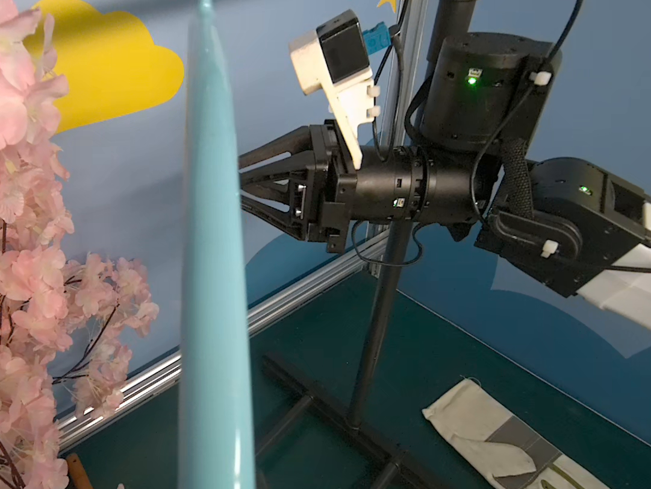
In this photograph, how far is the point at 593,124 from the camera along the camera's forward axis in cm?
71.1

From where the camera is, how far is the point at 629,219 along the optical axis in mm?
320

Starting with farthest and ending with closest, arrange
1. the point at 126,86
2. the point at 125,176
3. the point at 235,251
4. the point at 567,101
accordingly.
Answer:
the point at 567,101, the point at 125,176, the point at 126,86, the point at 235,251

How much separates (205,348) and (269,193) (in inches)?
10.36

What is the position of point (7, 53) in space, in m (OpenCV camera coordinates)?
(-0.133, -0.076, 0.143)

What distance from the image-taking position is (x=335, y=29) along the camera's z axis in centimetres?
26.5

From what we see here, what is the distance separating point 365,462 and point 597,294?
1.524 feet

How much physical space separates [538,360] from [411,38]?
1.981ft

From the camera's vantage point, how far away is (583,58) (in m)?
0.69

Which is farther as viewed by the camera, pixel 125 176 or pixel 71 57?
pixel 125 176

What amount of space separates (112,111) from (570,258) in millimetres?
459

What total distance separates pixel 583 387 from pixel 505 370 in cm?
11.6

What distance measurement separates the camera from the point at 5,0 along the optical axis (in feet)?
0.47

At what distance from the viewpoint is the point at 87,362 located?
466mm

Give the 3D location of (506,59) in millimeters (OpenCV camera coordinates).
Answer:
(105, -107, 292)

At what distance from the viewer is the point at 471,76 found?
0.982ft

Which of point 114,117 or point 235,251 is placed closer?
point 235,251

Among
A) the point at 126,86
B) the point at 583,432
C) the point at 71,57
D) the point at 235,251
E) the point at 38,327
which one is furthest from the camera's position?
the point at 583,432

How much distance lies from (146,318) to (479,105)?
399mm

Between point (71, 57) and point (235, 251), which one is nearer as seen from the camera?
point (235, 251)

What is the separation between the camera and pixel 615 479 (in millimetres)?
731

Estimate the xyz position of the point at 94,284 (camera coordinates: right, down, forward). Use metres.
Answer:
(-0.283, 0.047, 0.443)

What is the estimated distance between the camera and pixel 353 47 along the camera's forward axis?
26.8 cm
